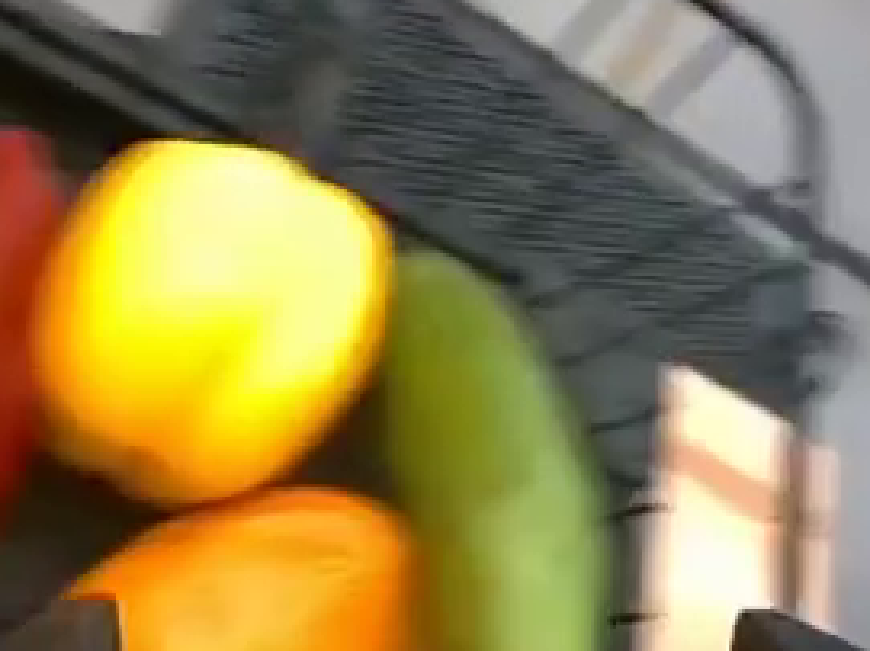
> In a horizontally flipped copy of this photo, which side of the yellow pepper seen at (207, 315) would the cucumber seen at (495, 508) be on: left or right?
Left.
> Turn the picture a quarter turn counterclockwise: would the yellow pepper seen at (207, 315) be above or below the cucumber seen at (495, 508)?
Below.
